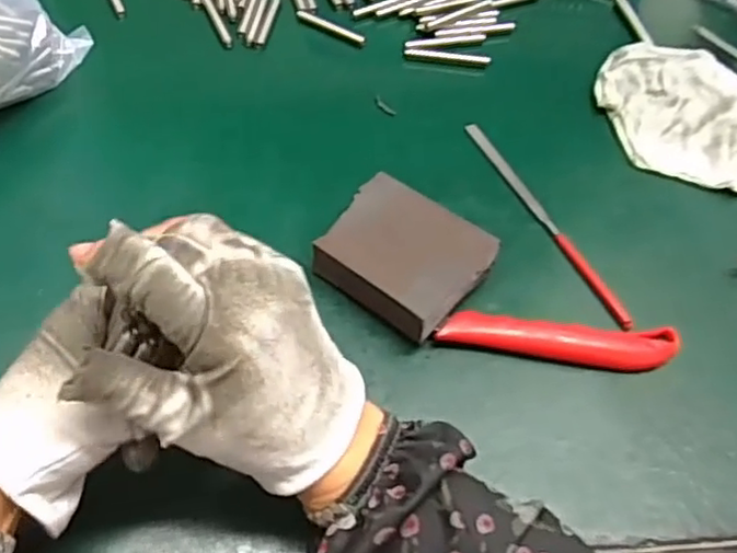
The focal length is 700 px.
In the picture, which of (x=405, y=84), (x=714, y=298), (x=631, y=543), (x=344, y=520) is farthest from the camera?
(x=405, y=84)

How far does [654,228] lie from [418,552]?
26.4 centimetres

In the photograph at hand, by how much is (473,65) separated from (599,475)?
0.941 feet

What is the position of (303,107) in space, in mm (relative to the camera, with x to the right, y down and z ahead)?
(-47, -119, 485)

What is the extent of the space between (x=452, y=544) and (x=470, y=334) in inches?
4.98

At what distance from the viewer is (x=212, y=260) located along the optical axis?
269 millimetres

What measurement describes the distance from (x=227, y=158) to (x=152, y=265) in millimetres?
228

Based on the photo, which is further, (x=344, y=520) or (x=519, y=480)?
(x=519, y=480)

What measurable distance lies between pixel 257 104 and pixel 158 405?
0.283 metres

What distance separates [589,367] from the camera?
397mm

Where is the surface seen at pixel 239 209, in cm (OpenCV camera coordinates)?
(-8.2, -4.2, 43.4)

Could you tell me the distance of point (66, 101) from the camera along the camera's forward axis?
47.9 centimetres

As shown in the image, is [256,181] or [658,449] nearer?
[658,449]

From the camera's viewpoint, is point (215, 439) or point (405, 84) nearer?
point (215, 439)

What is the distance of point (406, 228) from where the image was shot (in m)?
0.391

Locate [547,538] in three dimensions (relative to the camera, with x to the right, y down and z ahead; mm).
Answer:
(67, 103, 311)

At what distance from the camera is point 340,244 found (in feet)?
1.271

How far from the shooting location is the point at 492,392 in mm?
388

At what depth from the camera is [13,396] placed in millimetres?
269

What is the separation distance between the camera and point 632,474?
14.79 inches

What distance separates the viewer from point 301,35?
51.5cm

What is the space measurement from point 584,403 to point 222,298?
0.212m

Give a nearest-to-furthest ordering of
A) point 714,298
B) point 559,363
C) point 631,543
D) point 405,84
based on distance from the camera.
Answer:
point 631,543, point 559,363, point 714,298, point 405,84
